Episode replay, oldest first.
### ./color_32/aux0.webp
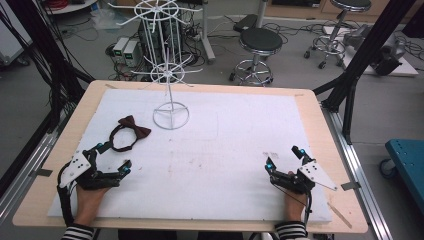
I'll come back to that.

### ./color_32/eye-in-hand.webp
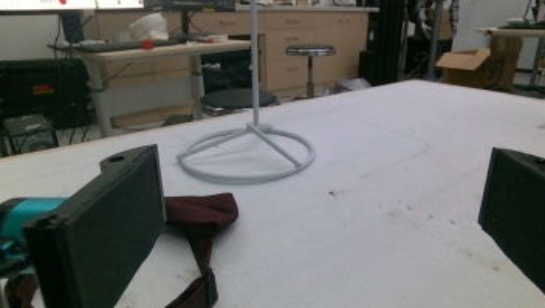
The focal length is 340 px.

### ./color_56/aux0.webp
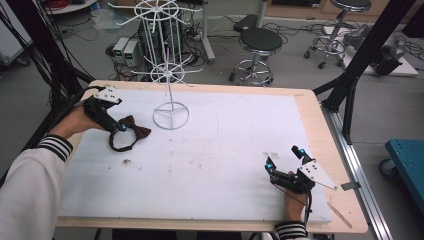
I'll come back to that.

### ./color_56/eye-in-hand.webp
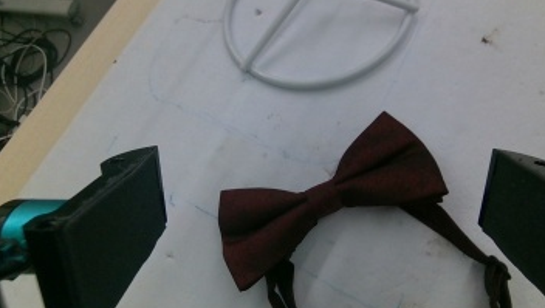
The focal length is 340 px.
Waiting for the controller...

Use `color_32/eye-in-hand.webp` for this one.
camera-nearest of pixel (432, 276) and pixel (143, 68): Pixel (432, 276)
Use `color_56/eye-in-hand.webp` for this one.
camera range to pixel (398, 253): 0.17m
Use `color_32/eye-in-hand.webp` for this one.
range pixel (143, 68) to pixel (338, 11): 1.89m
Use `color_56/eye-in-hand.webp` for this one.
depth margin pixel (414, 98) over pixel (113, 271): 0.13m
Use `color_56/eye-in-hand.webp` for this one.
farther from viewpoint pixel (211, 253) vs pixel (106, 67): Pixel (106, 67)
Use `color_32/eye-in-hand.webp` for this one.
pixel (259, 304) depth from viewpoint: 0.17m
